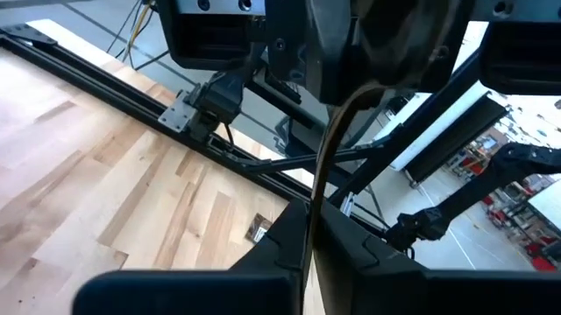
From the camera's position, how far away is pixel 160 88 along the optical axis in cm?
69.6

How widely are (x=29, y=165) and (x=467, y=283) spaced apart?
496mm

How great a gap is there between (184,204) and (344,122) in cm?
45.6

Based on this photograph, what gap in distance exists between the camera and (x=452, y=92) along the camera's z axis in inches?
20.24

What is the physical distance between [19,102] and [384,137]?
649 millimetres

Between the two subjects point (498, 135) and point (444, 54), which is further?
point (498, 135)

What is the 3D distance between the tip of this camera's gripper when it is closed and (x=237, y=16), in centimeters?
9.9

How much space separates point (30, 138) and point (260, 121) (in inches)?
97.07

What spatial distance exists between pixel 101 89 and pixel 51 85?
0.249 feet

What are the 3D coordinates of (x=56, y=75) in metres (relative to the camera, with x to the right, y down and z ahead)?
(-0.422, -0.158, 0.523)

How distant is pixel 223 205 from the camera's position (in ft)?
1.77

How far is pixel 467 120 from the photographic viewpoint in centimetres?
378.2

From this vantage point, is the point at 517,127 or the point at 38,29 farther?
the point at 517,127

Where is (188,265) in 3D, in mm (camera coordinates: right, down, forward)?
(-135, 152, 407)

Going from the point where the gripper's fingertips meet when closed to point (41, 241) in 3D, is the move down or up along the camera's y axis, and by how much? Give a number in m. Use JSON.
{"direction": "down", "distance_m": 0.074}

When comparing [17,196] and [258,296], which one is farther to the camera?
[17,196]

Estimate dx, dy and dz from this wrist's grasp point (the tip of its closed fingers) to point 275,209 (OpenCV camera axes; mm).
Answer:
(-26, 90, 518)

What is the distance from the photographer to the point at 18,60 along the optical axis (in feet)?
1.63

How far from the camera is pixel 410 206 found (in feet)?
12.69

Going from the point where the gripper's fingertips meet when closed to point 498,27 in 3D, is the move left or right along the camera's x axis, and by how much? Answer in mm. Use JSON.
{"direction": "right", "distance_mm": 78}

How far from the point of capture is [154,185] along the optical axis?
18.70 inches

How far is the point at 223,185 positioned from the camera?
585 millimetres

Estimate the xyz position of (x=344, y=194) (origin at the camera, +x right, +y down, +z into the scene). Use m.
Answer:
(0.146, 0.083, 0.678)

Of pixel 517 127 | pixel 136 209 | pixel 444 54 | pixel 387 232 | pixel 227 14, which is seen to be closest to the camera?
pixel 444 54

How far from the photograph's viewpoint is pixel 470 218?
4.73 metres

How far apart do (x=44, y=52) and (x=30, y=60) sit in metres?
0.03

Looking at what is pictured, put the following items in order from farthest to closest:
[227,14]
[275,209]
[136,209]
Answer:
[275,209] → [136,209] → [227,14]
